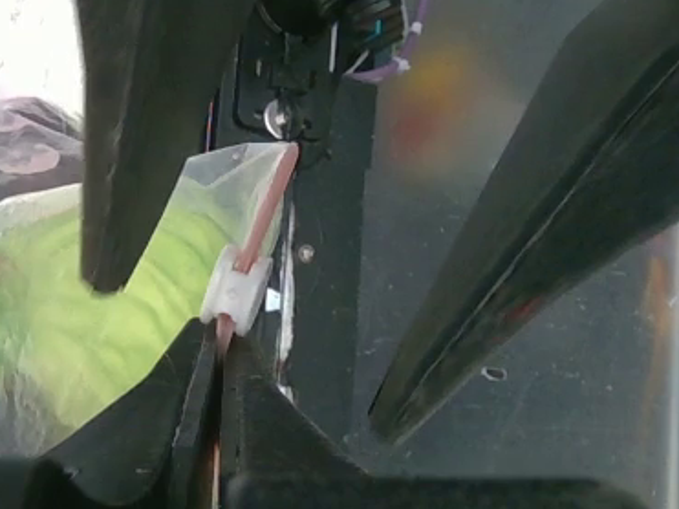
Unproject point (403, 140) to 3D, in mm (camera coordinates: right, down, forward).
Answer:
(48, -89, 568)

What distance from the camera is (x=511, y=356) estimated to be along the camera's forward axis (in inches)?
24.10

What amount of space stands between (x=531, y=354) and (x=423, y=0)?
0.303 meters

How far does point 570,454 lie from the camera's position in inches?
25.18

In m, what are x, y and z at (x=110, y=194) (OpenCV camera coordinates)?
(-0.032, -0.008, 0.097)

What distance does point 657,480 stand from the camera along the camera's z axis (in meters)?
0.697

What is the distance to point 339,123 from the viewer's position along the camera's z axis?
21.18 inches

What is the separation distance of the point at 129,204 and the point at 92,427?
3.2 cm

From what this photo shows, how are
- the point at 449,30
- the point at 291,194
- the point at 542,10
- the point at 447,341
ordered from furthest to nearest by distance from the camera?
the point at 542,10 → the point at 449,30 → the point at 291,194 → the point at 447,341

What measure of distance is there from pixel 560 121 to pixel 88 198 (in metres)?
0.063

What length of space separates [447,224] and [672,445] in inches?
12.92

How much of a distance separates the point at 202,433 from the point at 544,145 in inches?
2.17

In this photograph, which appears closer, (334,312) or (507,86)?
(334,312)

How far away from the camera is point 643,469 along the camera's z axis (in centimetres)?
68.7

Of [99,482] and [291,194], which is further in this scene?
[291,194]

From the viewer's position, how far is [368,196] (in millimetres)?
548

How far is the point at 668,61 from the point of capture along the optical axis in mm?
70

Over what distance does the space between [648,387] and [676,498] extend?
0.362ft

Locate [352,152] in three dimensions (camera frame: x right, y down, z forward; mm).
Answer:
(8, -76, 542)

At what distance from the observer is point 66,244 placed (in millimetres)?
216

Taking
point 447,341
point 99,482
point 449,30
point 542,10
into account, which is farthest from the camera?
point 542,10

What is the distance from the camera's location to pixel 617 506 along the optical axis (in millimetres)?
36

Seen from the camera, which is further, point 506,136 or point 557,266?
point 506,136
